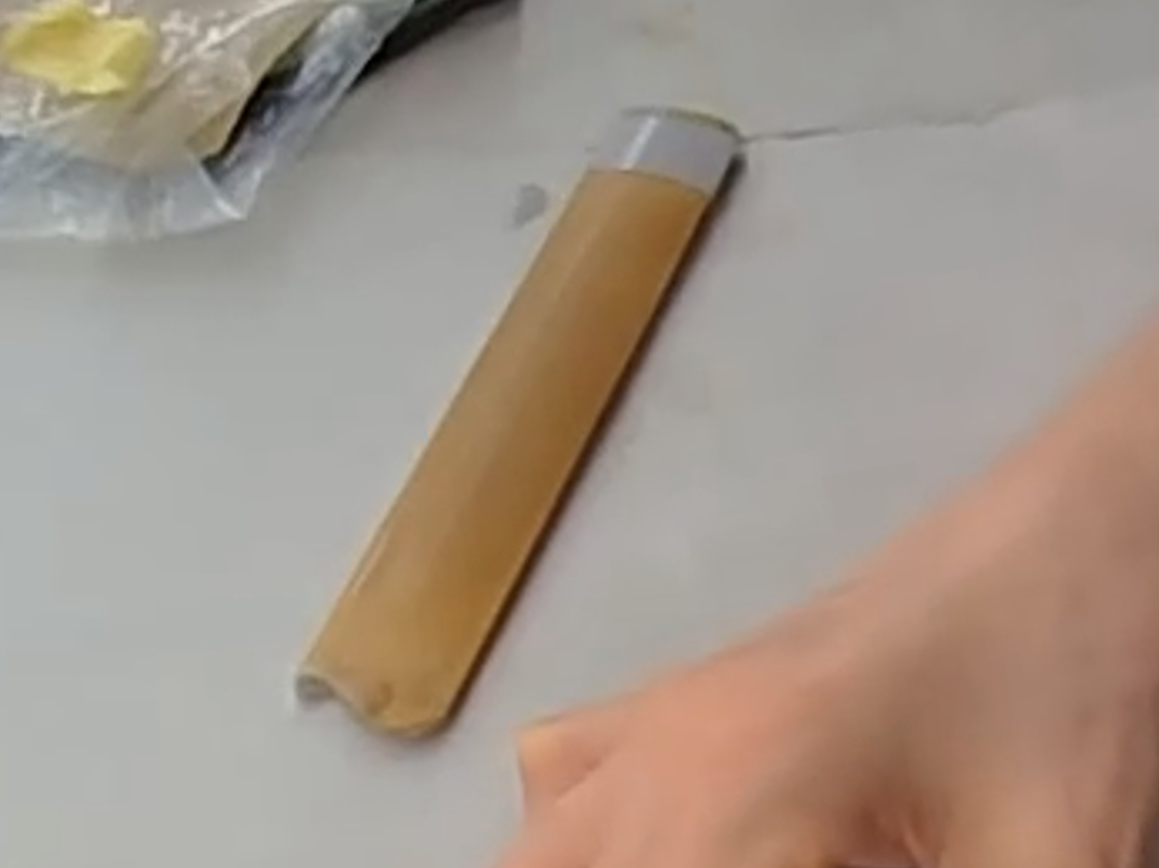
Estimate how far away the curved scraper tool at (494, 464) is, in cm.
39.4
